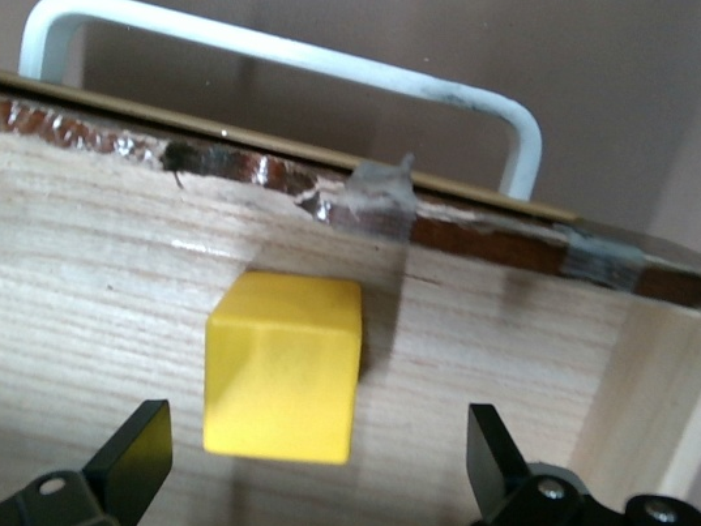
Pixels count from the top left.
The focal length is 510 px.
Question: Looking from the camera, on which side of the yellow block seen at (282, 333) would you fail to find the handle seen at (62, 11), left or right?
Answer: right

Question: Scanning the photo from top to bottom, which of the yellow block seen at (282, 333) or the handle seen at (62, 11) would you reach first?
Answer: the handle

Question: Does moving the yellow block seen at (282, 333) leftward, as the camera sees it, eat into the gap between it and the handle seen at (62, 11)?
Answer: yes

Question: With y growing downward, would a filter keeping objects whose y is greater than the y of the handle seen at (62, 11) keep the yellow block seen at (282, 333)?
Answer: yes

